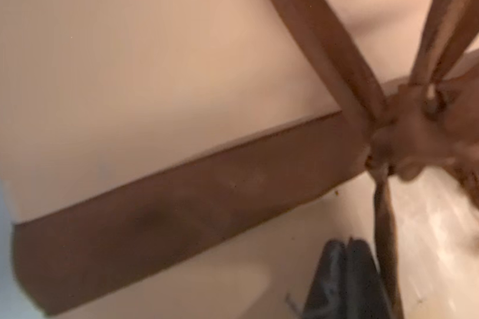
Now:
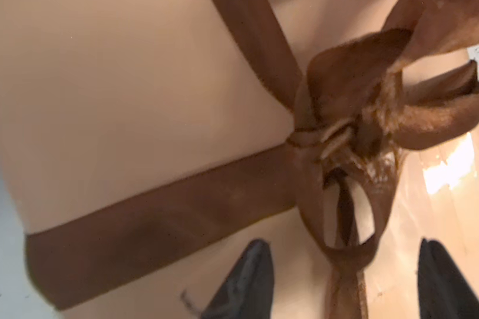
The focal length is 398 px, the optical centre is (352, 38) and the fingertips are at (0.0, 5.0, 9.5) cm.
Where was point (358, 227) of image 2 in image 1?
[395, 220]
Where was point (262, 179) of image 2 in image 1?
[288, 160]
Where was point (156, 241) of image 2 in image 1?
[162, 233]
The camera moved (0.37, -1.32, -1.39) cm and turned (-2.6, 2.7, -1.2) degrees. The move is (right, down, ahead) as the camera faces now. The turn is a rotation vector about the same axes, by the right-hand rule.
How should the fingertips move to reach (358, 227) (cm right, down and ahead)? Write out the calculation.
In image 1: (395, 220)
Lens distortion: small
Corrected for the turn = (395, 220) rotated by (2.6, -2.7, 1.2) degrees = (372, 199)
Disparity in y = 199 - 227 = -28 px
Pixels from centre = 199 - 38 = 161 px
Depth = (focal length * move down - pixels from centre * move ahead) / disparity = (398 * (-1.32) - 161 * (-1.39)) / (-28) = (-525.36 - (-223.79)) / (-28) = -301.57 / (-28) = 10.8 cm
Right of the camera: about 0.2 cm
Down from the camera: about 4.8 cm
From the fingertips = (right, down, depth) - fingertips = (0.2, 4.8, 10.8) - (0.0, 5.0, 9.5) = (0.2, -0.2, 1.3) cm
Between the fingers? maybe
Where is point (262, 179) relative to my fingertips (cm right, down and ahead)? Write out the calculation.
In image 1: (288, 160)
Lens distortion: small
Corrected for the turn = (288, 160) rotated by (2.6, -2.7, 1.2) degrees = (267, 140)
Disparity in y = 140 - 179 = -39 px
Pixels from centre = 140 - 38 = 102 px
Depth = (focal length * move down - pixels from centre * move ahead) / disparity = (398 * (-1.32) - 102 * (-1.39)) / (-39) = (-525.36 - (-141.78)) / (-39) = -383.58 / (-39) = 9.8 cm
Right of the camera: about -2.2 cm
Down from the camera: about 3.3 cm
From the fingertips = (right, down, depth) - fingertips = (-2.2, 3.3, 9.8) - (0.0, 5.0, 9.5) = (-2.2, -1.7, 0.3) cm
Between the fingers? maybe
